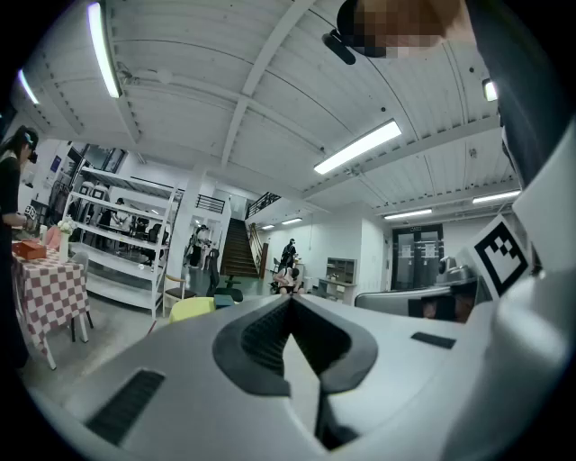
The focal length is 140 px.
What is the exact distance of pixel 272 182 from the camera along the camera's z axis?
288.0cm

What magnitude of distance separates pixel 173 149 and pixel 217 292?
2.64 m

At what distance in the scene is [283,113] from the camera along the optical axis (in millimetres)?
1333

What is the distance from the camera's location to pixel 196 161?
2069 millimetres

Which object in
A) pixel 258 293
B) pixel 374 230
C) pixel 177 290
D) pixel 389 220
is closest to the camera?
pixel 177 290

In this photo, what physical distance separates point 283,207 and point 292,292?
8.878 feet

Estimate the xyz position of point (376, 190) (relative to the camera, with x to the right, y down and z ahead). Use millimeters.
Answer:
(1923, -869, 2616)

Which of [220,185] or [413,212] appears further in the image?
[220,185]

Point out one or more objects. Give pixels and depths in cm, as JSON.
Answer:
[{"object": "dark staircase", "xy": [236, 252], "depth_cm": 434.0}]

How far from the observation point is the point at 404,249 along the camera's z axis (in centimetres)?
391.9

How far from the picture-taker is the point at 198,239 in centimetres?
380.0

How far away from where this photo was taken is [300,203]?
342.3 cm

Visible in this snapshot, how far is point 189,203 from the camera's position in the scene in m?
2.02

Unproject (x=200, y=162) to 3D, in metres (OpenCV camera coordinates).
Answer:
(-1.644, -1.253, 2.105)

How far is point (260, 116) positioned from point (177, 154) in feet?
5.70

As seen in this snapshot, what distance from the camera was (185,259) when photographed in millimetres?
3725

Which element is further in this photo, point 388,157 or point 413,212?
point 413,212

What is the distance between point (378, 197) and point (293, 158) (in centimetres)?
225.9
